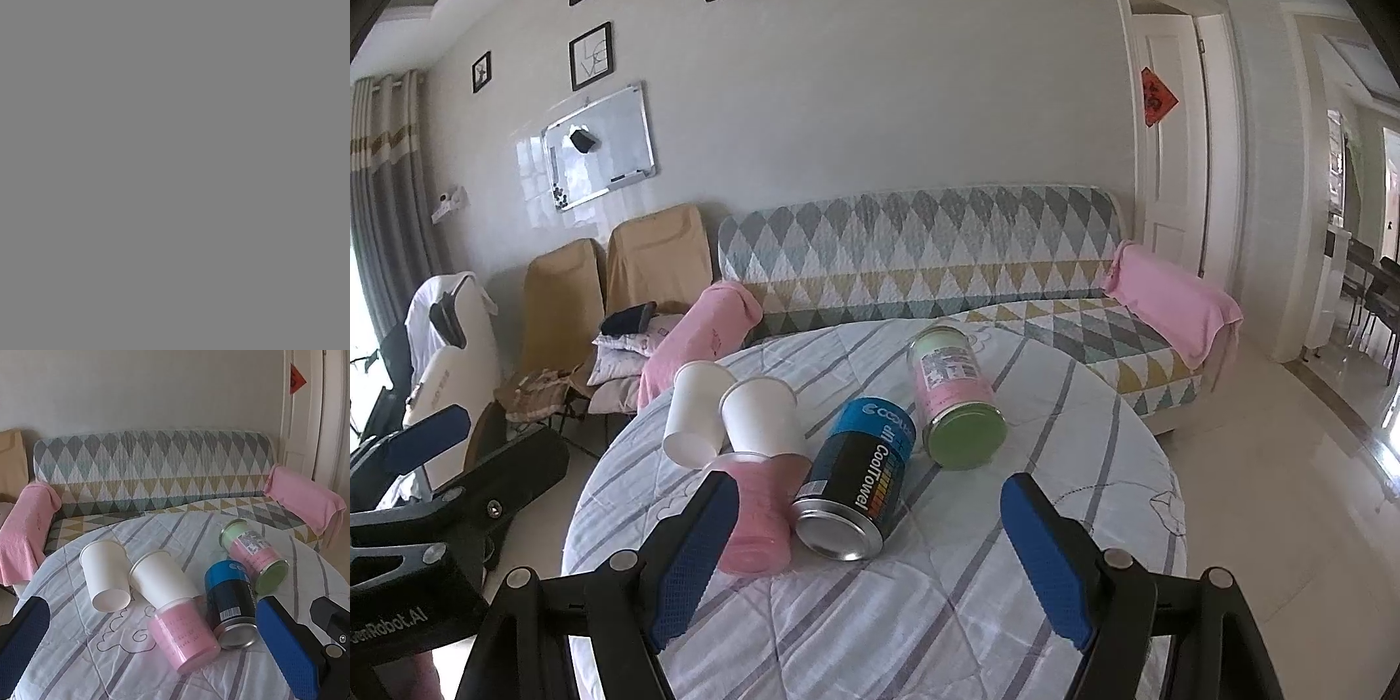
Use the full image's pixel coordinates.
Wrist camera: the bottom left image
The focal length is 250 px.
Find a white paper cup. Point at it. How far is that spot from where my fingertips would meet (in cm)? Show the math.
Where the fingertips would meet: pixel (150, 591), depth ≈ 13.1 cm
White paper cup: pixel (106, 576), depth ≈ 31.8 cm
Forward = object depth - fingertip depth = 31.8 - 13.1 = 18.7 cm
Right of the fingertips ≈ -5.8 cm
Down from the fingertips ≈ 3.0 cm
Straight-line distance = √(forward² + right² + down²) = √(18.7² + (-5.8)² + 3.0²) = 19.8 cm
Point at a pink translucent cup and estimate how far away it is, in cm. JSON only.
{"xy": [185, 638], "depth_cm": 23.2}
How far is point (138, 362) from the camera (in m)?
1.283
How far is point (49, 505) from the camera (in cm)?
120.2
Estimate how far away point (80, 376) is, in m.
1.249
